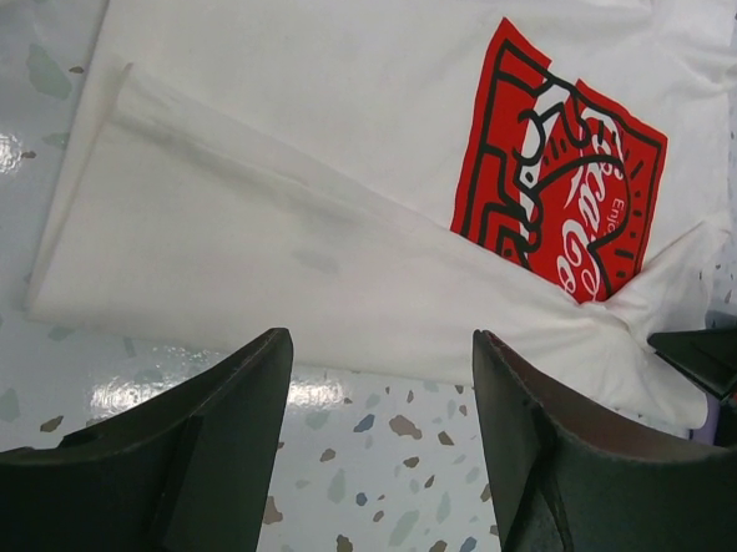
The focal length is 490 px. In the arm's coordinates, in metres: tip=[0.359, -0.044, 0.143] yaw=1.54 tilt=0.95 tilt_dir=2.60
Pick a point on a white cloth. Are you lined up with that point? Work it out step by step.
White cloth: pixel (358, 59)
Spot straight below the gripper: (247, 292)
Offset right in the image ≈ 0.067 m
Offset up in the image ≈ 0.134 m
Image right, in the arm's axes = (cos(yaw), sin(yaw)) = (cos(1.54), sin(1.54)) = (0.031, 1.000)
Image up, in the arm's axes = (-sin(yaw), cos(yaw)) = (-1.000, 0.031)
Move = offset right · image right + offset up · image up = 0.067 · (0.031, 1.000) + 0.134 · (-1.000, 0.031) = (-0.132, 0.071) m
Goal = tip + move = (0.359, -0.044) + (-0.132, 0.071) = (0.227, 0.027) m
Distance to move = √((-0.132)² + 0.071²) = 0.150 m
Lined up (within 0.02 m)? 0.150 ≥ 0.02, so no
